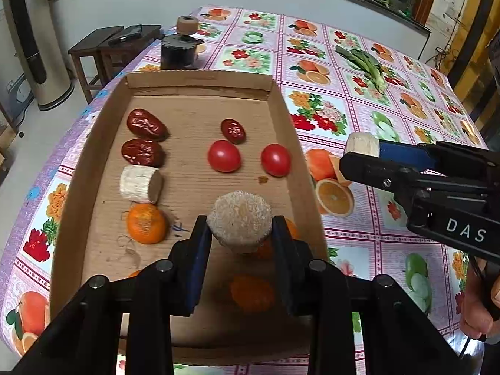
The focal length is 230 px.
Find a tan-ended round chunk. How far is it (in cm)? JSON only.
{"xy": [240, 217], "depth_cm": 10.9}
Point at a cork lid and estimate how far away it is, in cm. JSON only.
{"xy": [186, 25], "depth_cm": 28.1}
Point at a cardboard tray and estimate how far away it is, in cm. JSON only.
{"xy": [192, 101], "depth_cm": 29.0}
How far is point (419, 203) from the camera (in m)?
0.074
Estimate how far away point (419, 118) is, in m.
0.354
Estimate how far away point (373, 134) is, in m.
0.301
